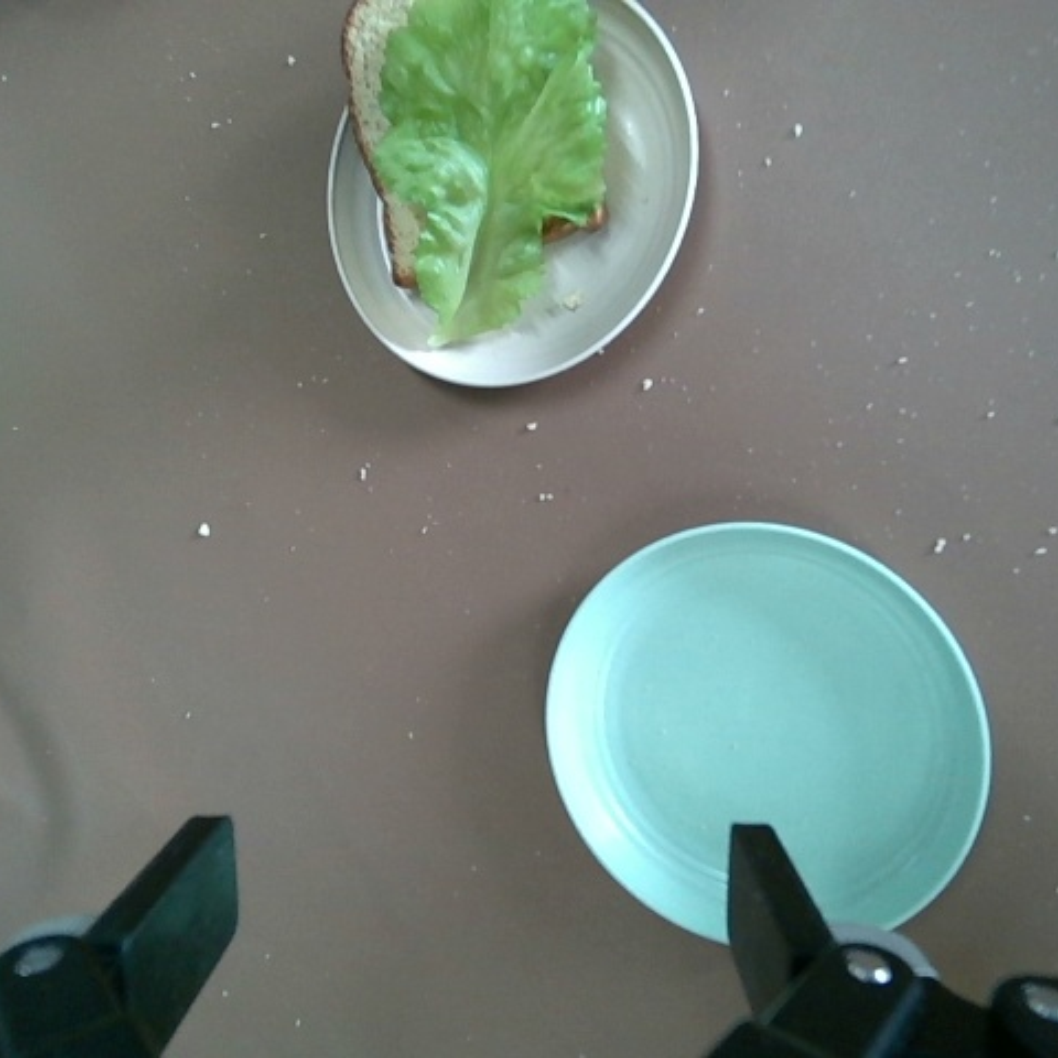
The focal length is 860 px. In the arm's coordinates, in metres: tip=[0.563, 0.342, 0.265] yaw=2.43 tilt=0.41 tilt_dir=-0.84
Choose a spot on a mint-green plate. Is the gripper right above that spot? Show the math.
Mint-green plate: pixel (752, 673)
Going straight down, the gripper lands at: (735, 622)
Gap right in the image: about 0.007 m
Gap up in the image: about -0.024 m
Image right, in the arm's axes = (cos(yaw), sin(yaw)) = (cos(2.43), sin(2.43)) = (-0.757, 0.653)
Image up, in the arm's axes = (-sin(yaw), cos(yaw)) = (-0.653, -0.757)
Move = gap right * image right + gap up * image up = 0.007 * (-0.757, 0.653) + (-0.024) * (-0.653, -0.757) = (0.010, 0.023) m
Goal = tip + move = (0.563, 0.342) + (0.010, 0.023) = (0.573, 0.365) m
Length of the move = sqrt(0.010^2 + 0.023^2) = 0.025 m
Lined up (within 0.02 m)? 0.025 >= 0.02, so no
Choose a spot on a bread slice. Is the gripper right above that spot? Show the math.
Bread slice: pixel (400, 221)
Going straight down, the gripper lands at: (735, 622)
Gap right in the image: about -0.166 m
Gap up in the image: about 0.202 m
Image right, in the arm's axes = (cos(yaw), sin(yaw)) = (cos(2.43), sin(2.43)) = (-0.757, 0.653)
Image up, in the arm's axes = (-sin(yaw), cos(yaw)) = (-0.653, -0.757)
Move = gap right * image right + gap up * image up = -0.166 * (-0.757, 0.653) + 0.202 * (-0.653, -0.757) = (-0.006, -0.261) m
Goal = tip + move = (0.563, 0.342) + (-0.006, -0.261) = (0.557, 0.081) m
Length of the move = sqrt((-0.006)^2 + (-0.261)^2) = 0.261 m
Lined up (within 0.02 m)? 0.261 >= 0.02, so no
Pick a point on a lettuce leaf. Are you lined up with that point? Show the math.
Lettuce leaf: pixel (492, 100)
Going straight down, the gripper lands at: (735, 622)
Gap right in the image: about -0.106 m
Gap up in the image: about 0.247 m
Image right, in the arm's axes = (cos(yaw), sin(yaw)) = (cos(2.43), sin(2.43)) = (-0.757, 0.653)
Image up, in the arm's axes = (-sin(yaw), cos(yaw)) = (-0.653, -0.757)
Move = gap right * image right + gap up * image up = -0.106 * (-0.757, 0.653) + 0.247 * (-0.653, -0.757) = (-0.081, -0.256) m
Goal = tip + move = (0.563, 0.342) + (-0.081, -0.256) = (0.482, 0.086) m
Length of the move = sqrt((-0.081)^2 + (-0.256)^2) = 0.269 m
Lined up (within 0.02 m)? 0.269 >= 0.02, so no
